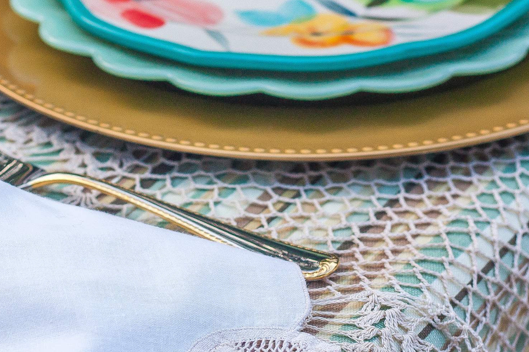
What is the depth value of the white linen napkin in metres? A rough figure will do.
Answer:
0.37 m.
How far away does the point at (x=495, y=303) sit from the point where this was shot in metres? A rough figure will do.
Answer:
0.41 m.
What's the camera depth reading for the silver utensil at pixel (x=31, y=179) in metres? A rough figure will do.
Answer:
0.44 m.
